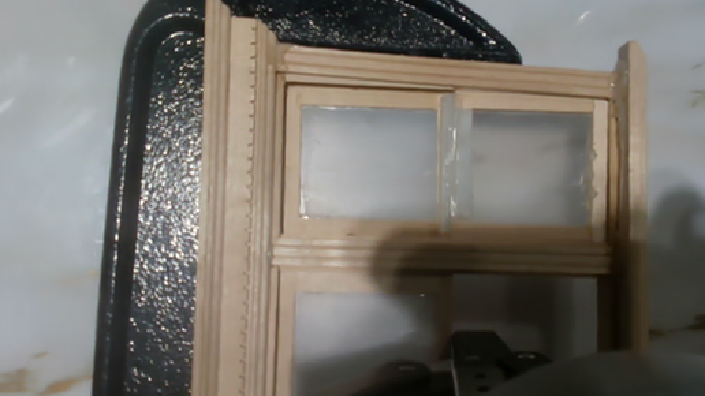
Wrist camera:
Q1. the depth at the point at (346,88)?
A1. I'd estimate 8.5 in.

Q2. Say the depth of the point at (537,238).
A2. Somewhere near 8.2 in.

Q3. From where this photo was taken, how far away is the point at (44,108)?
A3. It's 8.7 in away.

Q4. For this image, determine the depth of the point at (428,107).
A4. Its depth is about 8.6 in.

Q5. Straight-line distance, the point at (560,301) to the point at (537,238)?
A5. It comes to 1.4 in.

